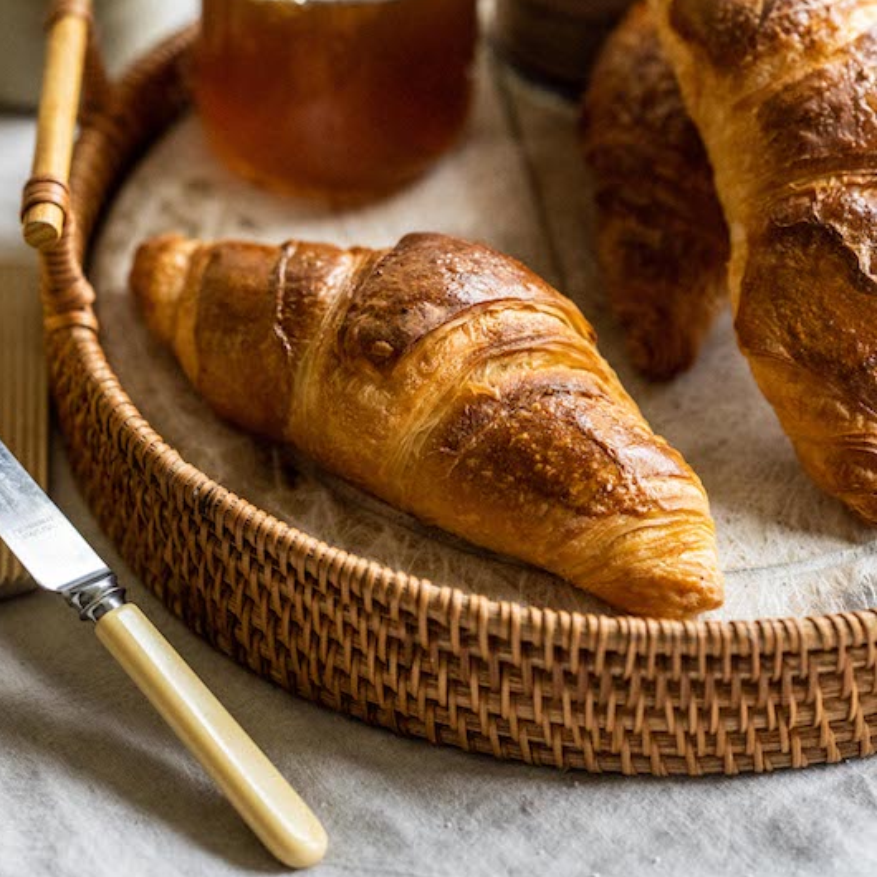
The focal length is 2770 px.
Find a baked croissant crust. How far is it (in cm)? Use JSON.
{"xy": [444, 402], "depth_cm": 65.7}
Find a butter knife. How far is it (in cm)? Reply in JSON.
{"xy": [115, 619], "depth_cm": 63.8}
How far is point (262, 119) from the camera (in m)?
0.758
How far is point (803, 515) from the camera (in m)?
0.679
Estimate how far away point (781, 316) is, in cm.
67.8
